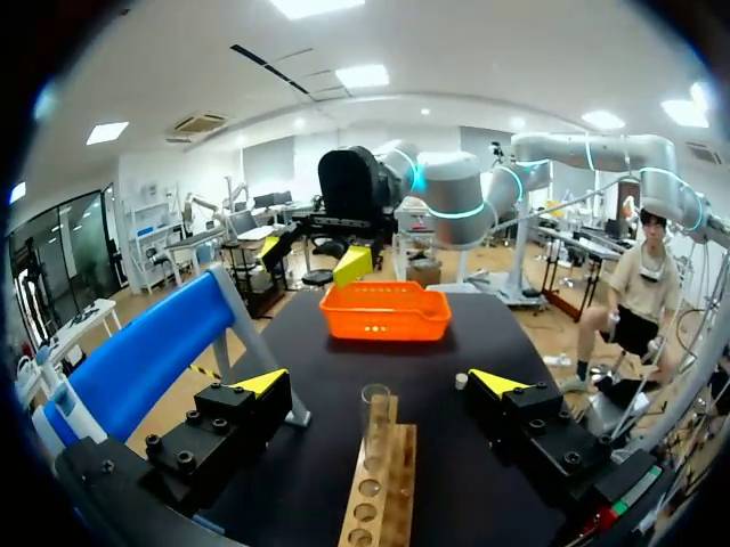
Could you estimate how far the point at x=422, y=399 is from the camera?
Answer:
Approximately 38.9 cm.
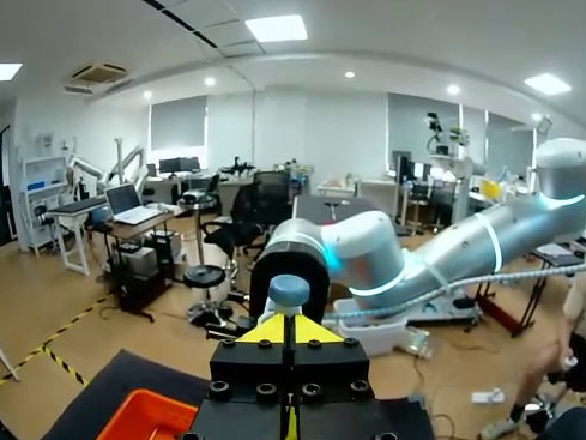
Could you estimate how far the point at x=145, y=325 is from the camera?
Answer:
Approximately 157.8 cm.
